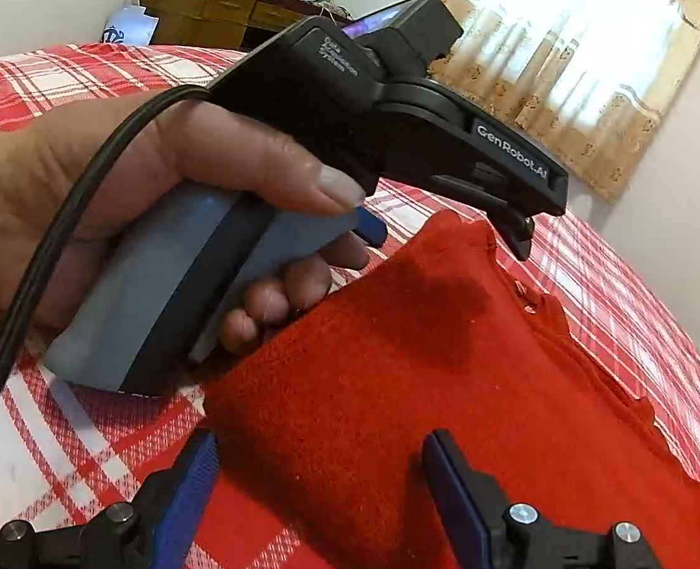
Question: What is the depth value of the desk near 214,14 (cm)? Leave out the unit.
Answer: 137

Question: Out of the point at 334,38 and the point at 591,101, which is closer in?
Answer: point at 334,38

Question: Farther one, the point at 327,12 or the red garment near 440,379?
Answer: point at 327,12

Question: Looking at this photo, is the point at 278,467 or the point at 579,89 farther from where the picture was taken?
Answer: point at 579,89

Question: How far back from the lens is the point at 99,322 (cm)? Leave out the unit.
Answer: 9

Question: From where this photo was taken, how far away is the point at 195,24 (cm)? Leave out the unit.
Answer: 135

